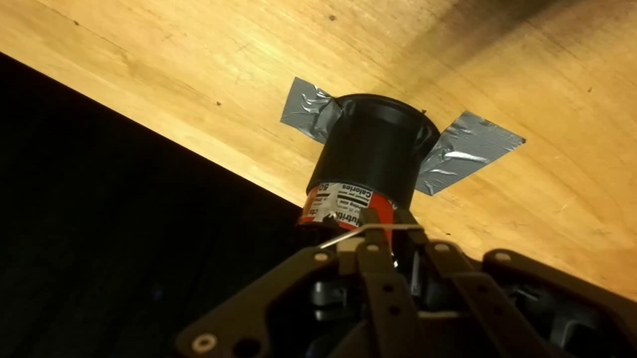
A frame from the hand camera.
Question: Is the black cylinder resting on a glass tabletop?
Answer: No, the surface it is on is wooden.

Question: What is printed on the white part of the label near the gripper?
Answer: Nutrition facts in black text

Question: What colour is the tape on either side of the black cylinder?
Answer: The tape is silver-grey.

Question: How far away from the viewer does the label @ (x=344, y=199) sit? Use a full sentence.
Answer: The label @ (x=344, y=199) lies at roughly 24.9 centimetres from the camera.

